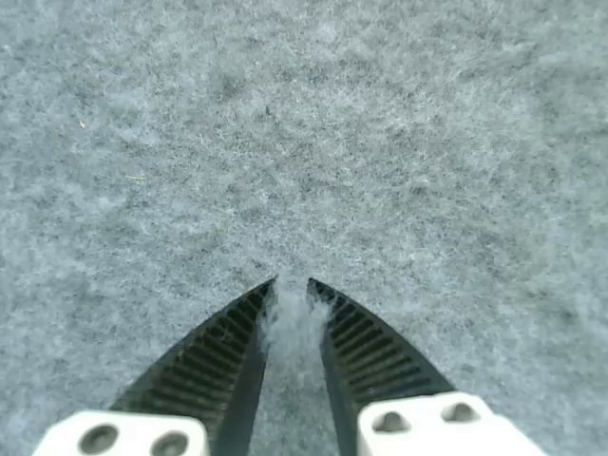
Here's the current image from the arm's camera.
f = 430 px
Relative to the camera, point column 62, row 153 sits at a depth of 0.146 metres.
In this image, the depth of point column 98, row 27 is roughly 0.152 metres.
The real-world distance between point column 404, row 43 and point column 62, row 153 is approximately 0.122 metres.
As far as I can tell, point column 103, row 305 is 0.141 metres from the camera.
The estimated distance from point column 72, row 85 to point column 103, row 305 is 0.077 metres.
Point column 98, row 27 and point column 46, row 53 are 0.021 metres apart.
